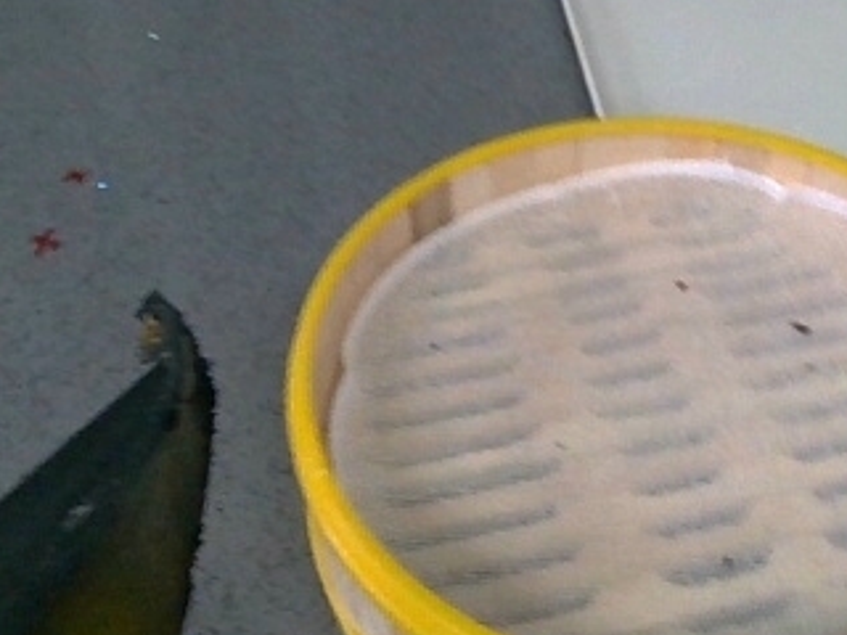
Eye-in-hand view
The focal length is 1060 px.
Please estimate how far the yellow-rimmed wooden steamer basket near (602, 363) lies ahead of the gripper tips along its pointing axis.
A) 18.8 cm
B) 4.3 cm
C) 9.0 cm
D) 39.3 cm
A
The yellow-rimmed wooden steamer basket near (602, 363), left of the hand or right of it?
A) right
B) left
A
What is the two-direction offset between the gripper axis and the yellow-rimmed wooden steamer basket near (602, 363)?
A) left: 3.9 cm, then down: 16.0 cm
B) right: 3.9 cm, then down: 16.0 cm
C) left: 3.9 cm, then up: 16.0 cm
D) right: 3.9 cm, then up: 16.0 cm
B
